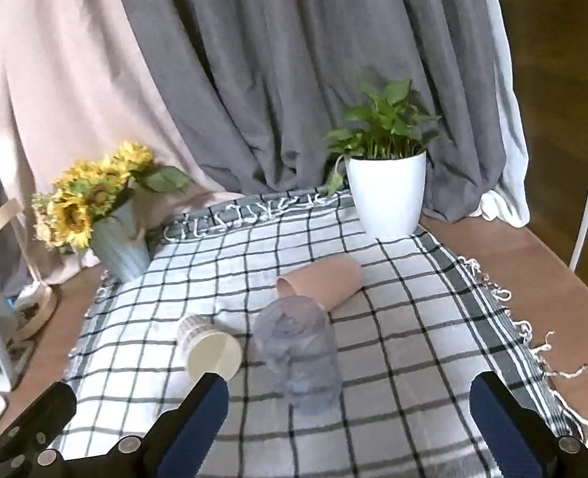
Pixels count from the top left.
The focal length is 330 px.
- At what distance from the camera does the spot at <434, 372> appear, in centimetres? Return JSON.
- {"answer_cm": 32.5}
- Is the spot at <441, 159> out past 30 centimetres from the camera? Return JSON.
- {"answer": true}
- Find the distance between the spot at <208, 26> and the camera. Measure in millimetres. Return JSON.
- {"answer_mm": 530}
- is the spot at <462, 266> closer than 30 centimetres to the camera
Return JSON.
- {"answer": false}
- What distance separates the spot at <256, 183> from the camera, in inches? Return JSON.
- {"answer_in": 29.0}
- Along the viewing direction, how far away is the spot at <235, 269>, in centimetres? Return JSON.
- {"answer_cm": 60.2}
